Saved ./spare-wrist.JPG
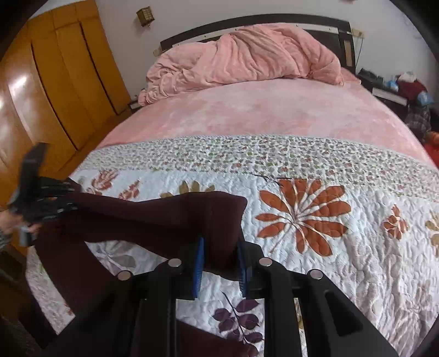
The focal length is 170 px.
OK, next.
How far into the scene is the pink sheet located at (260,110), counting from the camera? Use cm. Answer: 54.6 centimeters
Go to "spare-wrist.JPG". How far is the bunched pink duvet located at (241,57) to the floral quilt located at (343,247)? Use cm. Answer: 112.6 centimeters
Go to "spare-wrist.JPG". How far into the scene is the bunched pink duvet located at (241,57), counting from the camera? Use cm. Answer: 83.9 centimeters
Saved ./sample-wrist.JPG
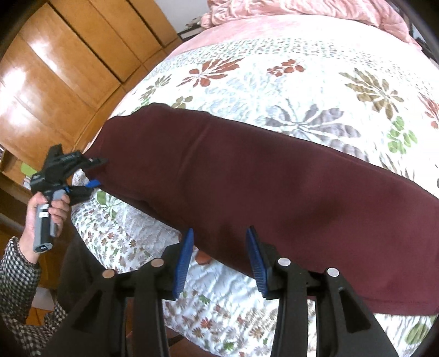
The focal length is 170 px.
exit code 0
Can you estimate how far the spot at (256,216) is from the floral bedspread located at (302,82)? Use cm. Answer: 23.9 centimeters
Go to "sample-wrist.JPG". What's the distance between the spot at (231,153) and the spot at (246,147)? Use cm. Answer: 1.8 centimeters
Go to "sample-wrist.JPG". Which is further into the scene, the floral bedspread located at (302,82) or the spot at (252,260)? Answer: The floral bedspread located at (302,82)
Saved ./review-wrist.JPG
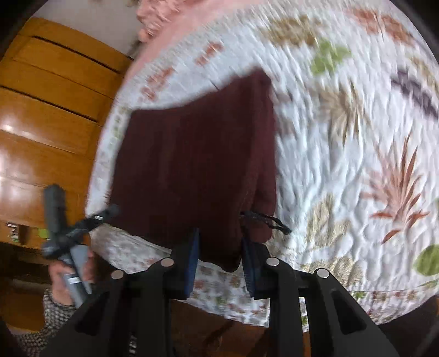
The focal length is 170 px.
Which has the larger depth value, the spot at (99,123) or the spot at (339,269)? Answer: The spot at (99,123)
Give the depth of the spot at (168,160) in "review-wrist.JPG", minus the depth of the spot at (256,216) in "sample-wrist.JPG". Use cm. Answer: 2.5 centimeters
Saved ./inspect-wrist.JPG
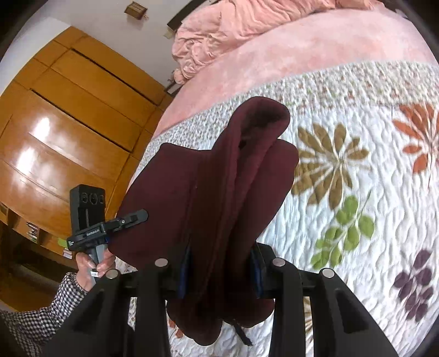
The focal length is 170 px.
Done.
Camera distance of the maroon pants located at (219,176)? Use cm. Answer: 9.2 centimeters
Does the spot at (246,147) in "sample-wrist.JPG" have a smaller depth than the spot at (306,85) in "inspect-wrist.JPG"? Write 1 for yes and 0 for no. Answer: 1
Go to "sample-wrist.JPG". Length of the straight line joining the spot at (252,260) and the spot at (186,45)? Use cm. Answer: 99.9 centimeters
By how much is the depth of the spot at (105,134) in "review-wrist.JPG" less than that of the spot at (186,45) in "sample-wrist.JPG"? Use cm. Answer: 8.9 centimeters
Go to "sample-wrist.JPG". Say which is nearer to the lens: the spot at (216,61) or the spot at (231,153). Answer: The spot at (231,153)
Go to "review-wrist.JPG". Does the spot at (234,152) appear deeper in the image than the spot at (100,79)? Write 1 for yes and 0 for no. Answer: 0
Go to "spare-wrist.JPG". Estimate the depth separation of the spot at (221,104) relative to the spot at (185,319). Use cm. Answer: 48.5 centimeters
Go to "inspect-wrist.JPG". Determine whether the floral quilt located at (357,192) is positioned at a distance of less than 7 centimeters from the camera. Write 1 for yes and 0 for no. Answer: 0
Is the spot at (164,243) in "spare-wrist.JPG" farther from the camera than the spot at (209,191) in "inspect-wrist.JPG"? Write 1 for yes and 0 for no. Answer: 1
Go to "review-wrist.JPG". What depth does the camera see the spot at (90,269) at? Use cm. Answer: 19.6 centimeters
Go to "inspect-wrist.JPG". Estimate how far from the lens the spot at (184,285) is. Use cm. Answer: 7.2 centimeters
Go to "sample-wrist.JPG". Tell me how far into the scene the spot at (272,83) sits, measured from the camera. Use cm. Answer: 24.4 centimeters
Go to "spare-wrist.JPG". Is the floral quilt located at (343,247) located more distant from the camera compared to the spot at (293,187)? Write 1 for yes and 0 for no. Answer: 0
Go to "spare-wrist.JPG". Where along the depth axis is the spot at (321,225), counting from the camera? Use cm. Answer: 21.8 centimeters
